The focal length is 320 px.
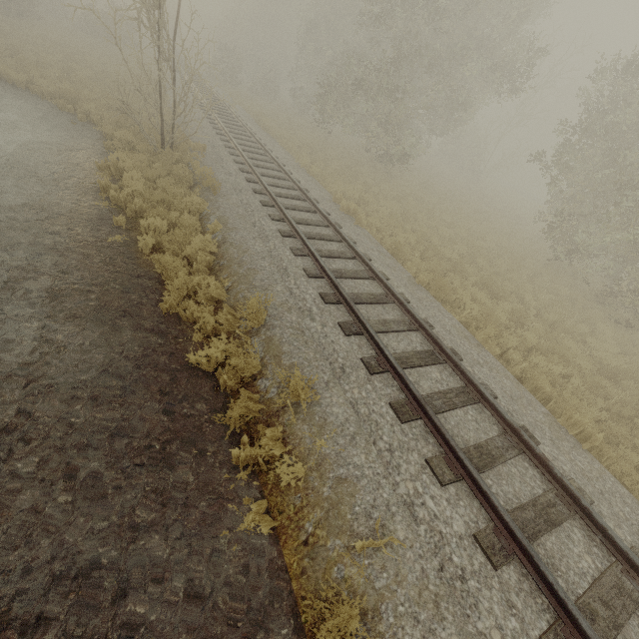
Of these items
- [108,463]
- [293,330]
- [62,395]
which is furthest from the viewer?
[293,330]

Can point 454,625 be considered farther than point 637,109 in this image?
No

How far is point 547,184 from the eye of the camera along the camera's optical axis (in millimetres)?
15586

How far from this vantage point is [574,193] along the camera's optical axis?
18.1 metres

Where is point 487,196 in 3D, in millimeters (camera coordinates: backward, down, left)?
(-27859, -10752, -14670)

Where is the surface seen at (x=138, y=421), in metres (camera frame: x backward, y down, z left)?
(-4.57, 1.46, 2.59)

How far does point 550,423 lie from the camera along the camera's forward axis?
6.40 meters

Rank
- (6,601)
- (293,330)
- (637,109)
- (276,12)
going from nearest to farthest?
(6,601), (293,330), (637,109), (276,12)

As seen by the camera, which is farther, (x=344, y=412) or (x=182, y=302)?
(x=182, y=302)

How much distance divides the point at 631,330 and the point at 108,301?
669 inches

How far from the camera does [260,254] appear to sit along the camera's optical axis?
8070mm

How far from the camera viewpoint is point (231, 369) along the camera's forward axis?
517cm

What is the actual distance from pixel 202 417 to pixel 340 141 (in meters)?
27.9

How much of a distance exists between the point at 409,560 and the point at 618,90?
820 inches

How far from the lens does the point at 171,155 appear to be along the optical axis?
11.3 meters

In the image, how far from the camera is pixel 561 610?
140 inches

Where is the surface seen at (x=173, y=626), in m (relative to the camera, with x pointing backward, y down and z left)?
(-3.17, 3.04, 1.45)

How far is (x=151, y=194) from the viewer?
9.42 metres

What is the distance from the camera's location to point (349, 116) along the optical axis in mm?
21062

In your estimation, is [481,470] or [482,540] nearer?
[482,540]

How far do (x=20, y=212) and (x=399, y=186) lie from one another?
18650mm
